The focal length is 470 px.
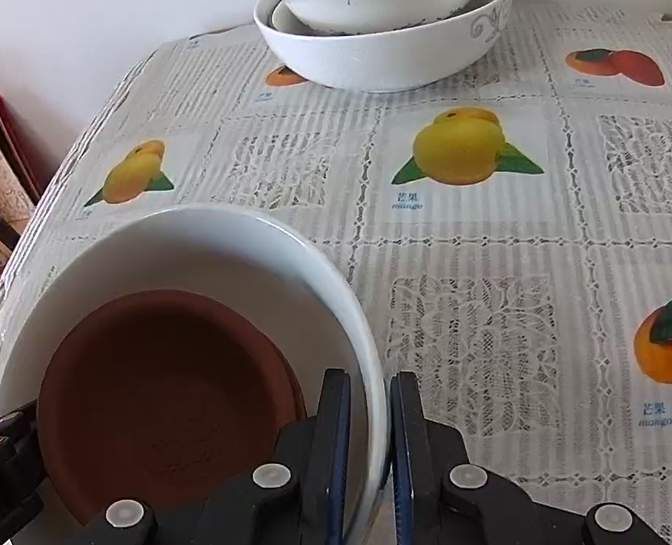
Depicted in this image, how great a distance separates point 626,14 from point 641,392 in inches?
14.75

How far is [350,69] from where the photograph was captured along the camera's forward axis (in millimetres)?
284

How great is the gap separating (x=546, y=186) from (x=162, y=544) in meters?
0.252

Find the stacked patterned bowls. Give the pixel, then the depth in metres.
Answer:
(383,3), 0.255 metres

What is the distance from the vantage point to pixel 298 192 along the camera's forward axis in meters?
0.285

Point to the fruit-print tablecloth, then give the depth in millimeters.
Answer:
(514, 218), 240 millimeters

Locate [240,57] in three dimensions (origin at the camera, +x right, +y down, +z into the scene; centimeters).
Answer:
(-9.4, -20.4, 41.3)

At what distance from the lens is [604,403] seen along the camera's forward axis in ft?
0.575

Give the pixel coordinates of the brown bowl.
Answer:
(161,394)

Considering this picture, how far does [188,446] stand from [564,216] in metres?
0.213

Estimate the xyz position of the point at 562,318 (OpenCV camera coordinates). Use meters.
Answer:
(0.105, 0.022, 0.201)

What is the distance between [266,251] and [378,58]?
19.4 cm

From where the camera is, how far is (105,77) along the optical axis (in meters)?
0.528

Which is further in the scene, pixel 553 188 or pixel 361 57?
pixel 361 57

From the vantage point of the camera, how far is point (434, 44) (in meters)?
0.260

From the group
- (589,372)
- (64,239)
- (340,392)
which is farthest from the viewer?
(64,239)

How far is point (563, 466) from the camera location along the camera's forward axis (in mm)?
166

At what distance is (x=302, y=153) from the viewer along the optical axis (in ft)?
1.000

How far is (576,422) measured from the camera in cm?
17.5

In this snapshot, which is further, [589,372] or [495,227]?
[495,227]
